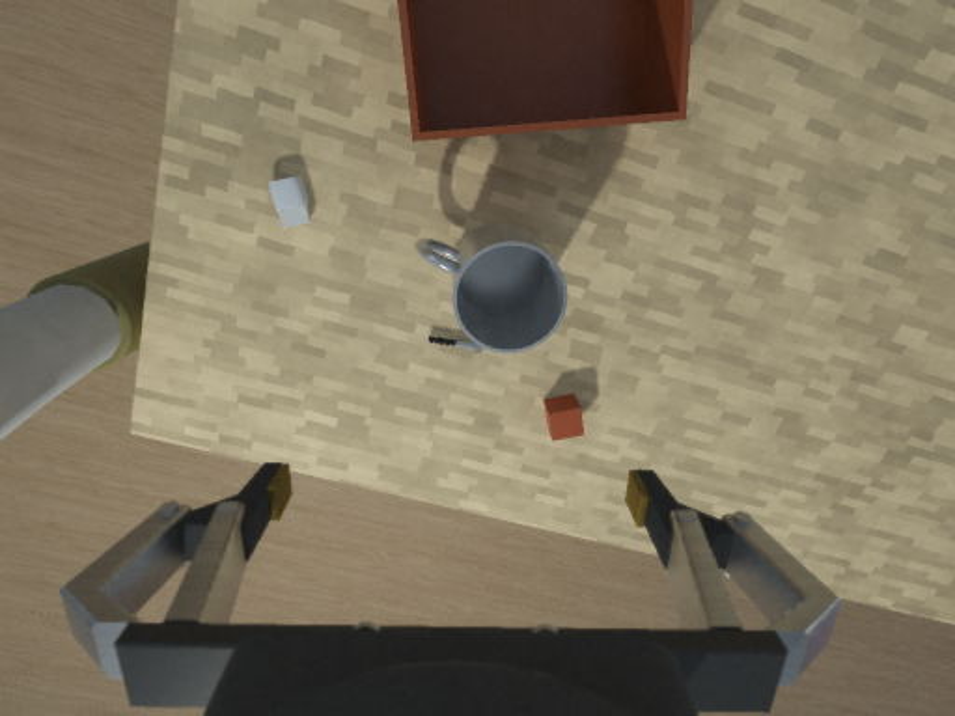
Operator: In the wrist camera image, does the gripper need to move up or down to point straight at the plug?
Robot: up
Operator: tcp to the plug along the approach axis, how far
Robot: 33.6 centimetres
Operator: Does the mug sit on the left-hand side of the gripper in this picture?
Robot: no
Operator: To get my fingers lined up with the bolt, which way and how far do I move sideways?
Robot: 1.0 centimetres to the left
